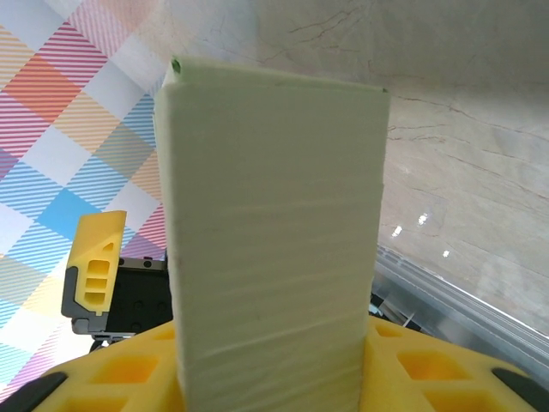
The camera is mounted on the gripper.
Along the viewing direction, how far away is the spot at (202, 38) (millimetres)?
=> 172 millimeters
Of the two, the spot at (533, 229) and the spot at (20, 167), which one is farther back?
=> the spot at (20, 167)
Range to the spot at (27, 215) (millimetres)?
=> 652 millimeters
Depth ordering question: the spot at (329, 119) in front of the spot at (41, 84) relative to the camera?
=> yes
distance camera the spot at (495, 199)
(Unit: millimetres)
=> 110 millimeters
How distant is the spot at (533, 229) from the spot at (495, 199) (millimetres)?
=> 16 millimeters
